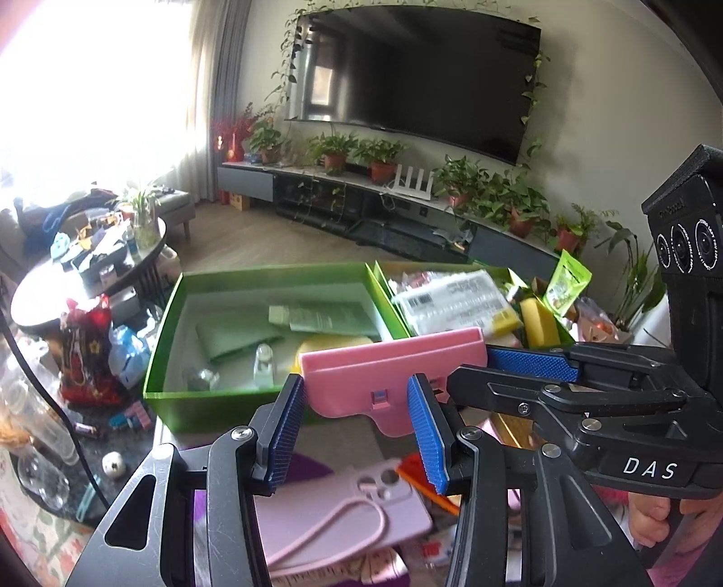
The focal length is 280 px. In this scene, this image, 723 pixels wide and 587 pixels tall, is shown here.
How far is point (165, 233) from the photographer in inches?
32.44

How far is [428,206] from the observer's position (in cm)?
140.9

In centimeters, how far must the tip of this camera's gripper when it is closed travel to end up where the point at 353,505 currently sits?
13.6

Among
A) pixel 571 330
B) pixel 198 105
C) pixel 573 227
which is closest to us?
pixel 571 330

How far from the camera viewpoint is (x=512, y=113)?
1052 mm

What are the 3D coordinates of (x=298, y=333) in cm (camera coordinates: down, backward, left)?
(3.2, -35.5, 7.9)

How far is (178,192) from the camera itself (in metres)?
1.449

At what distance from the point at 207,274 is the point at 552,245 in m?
1.500

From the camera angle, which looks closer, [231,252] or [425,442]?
[425,442]

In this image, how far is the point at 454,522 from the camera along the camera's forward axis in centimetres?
18.1

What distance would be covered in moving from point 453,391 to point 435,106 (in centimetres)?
169.1

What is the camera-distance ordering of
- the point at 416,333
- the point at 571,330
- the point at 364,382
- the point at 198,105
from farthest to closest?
the point at 198,105 → the point at 571,330 → the point at 416,333 → the point at 364,382

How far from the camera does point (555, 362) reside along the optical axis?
0.380 feet

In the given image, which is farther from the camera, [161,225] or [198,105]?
[198,105]

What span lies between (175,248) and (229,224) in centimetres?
49.6

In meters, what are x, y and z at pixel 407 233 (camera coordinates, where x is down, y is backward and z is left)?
(-0.438, -1.574, -0.281)

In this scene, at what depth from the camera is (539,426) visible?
0.079 meters

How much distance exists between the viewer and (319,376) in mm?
115

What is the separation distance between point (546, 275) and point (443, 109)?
109.1cm

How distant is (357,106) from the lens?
1455mm

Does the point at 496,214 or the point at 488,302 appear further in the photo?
the point at 496,214

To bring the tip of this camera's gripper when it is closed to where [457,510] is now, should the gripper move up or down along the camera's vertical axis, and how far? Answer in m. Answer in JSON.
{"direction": "down", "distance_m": 0.130}

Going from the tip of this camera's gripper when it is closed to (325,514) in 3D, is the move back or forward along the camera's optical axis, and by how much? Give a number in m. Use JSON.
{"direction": "forward", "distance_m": 0.046}

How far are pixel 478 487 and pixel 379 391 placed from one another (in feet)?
0.223

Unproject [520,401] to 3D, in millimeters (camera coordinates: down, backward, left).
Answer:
(35, -89, -61)

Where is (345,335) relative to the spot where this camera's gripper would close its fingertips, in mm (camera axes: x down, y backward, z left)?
(-1, -225, 18)

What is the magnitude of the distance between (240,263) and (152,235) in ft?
2.464
